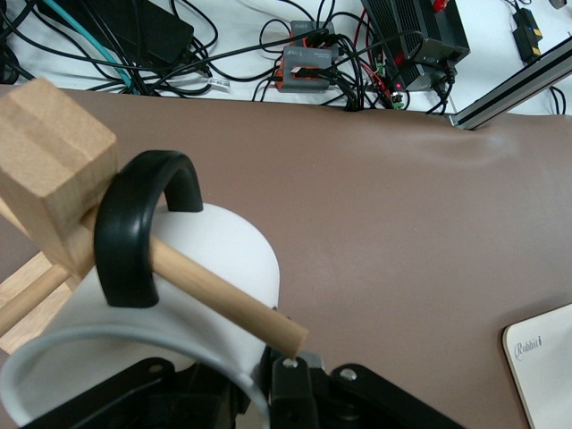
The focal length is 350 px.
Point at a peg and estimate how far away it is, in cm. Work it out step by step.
Location: (224, 299)
Edges: (149, 251), (300, 345)
Apparent span = √((300 − 149)² + (345 − 251)²) = 178 px
Actual span ≈ 5.2 cm
Distance = focal length × actual span ÷ apparent span = 350 × 5.2 ÷ 178 = 10.2 cm
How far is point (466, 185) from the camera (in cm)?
69.7
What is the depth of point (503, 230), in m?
0.704
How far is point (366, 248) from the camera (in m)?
0.547
